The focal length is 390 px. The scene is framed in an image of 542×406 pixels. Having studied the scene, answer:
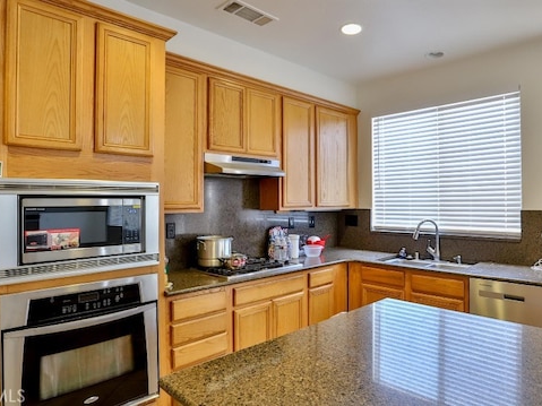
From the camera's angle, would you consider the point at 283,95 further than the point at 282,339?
Yes

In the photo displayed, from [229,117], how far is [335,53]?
117 cm

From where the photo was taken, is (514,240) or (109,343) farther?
(514,240)

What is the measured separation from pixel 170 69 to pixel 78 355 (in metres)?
1.82

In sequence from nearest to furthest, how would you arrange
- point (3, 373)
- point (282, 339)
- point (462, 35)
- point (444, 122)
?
point (282, 339), point (3, 373), point (462, 35), point (444, 122)

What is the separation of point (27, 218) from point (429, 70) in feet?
11.4

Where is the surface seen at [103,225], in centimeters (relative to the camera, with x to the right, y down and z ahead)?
(-88, 12, 211)

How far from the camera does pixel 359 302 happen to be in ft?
11.4

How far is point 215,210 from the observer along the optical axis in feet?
10.8

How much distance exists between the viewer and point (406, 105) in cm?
379

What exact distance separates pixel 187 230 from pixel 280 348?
1912 millimetres

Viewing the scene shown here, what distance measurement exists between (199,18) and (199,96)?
0.56 m

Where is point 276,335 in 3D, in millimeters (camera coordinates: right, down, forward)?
(48, 1009, 2941)

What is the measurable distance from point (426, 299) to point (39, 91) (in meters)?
2.89

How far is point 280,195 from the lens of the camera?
11.2ft

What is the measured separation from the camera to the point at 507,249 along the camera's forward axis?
3.11 meters

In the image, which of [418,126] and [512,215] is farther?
[418,126]

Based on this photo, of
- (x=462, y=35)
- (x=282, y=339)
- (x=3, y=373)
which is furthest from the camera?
(x=462, y=35)

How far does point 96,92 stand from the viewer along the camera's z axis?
2113mm

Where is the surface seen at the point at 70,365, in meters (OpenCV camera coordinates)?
(-0.97, 0.80, 1.96)

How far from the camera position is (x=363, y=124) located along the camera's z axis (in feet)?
13.7

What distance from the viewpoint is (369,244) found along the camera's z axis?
4.11m

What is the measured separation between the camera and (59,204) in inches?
77.5
